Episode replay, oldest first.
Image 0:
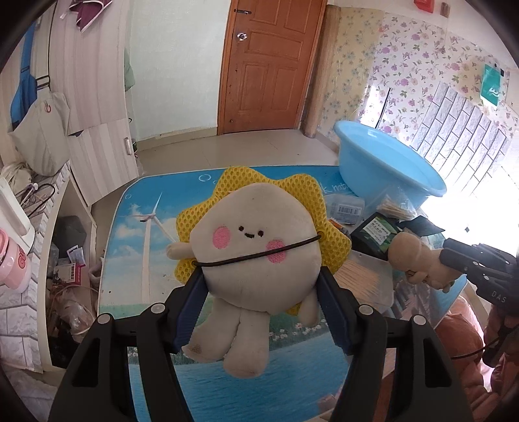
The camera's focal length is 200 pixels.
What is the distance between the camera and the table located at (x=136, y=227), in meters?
0.216 meters
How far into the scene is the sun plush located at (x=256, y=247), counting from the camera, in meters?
0.100 meters
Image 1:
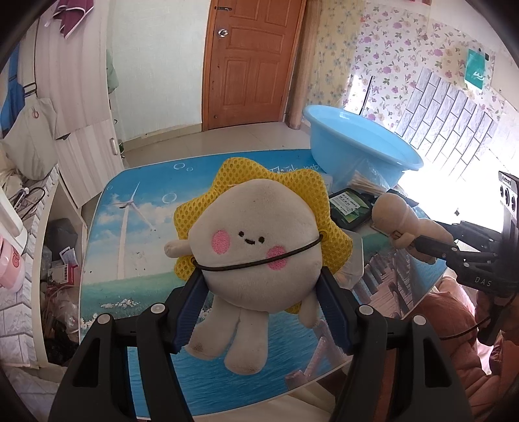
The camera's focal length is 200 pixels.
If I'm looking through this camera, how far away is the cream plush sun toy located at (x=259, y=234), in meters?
0.097 meters
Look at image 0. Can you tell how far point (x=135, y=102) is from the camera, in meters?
1.037 meters
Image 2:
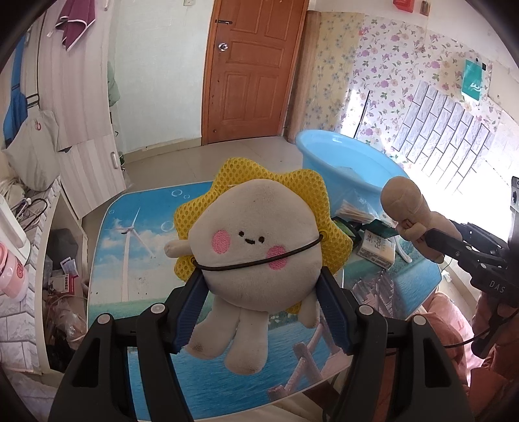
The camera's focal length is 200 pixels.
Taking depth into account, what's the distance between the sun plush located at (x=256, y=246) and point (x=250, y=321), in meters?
0.043 meters
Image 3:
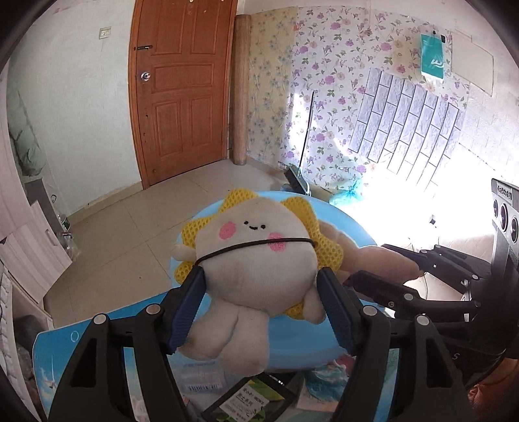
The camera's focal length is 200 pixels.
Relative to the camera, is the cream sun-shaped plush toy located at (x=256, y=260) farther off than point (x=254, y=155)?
no
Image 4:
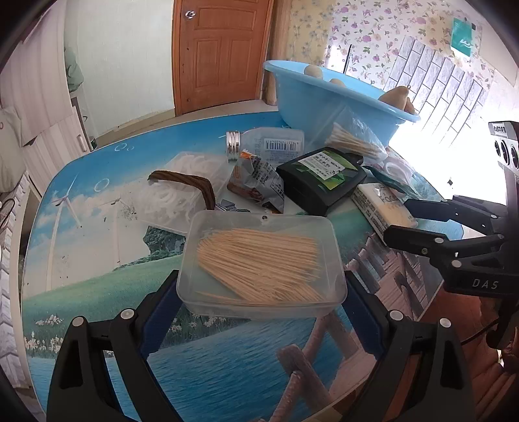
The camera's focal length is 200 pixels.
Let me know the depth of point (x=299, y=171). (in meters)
0.166 meters
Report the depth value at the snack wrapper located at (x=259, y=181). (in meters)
0.145 meters
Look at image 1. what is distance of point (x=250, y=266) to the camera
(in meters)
0.094 meters
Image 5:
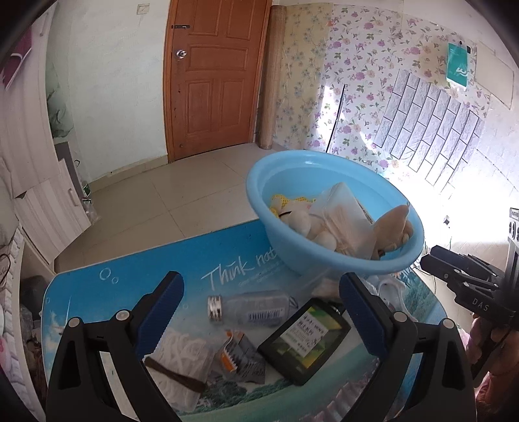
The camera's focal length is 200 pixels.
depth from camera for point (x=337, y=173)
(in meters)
0.337 meters
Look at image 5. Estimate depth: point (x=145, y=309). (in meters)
0.068 meters
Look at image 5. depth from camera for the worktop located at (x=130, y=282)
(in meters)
0.206 meters
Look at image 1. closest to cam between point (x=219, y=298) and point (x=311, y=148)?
point (x=219, y=298)
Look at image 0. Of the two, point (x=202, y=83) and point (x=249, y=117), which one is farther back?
point (x=249, y=117)
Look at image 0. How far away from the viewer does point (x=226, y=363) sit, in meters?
0.081 meters
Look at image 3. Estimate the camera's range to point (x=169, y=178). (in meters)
1.556 meters
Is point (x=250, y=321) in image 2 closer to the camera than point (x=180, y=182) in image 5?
yes
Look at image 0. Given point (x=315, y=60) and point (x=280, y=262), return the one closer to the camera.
point (x=280, y=262)
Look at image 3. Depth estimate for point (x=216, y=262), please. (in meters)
0.097 meters
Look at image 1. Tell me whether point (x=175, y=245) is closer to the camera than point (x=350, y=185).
yes
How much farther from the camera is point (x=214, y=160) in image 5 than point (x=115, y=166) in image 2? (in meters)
0.784 meters
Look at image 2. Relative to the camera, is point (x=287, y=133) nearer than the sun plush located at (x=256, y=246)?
no
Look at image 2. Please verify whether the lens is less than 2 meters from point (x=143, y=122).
yes
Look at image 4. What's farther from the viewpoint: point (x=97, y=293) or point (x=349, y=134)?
point (x=349, y=134)
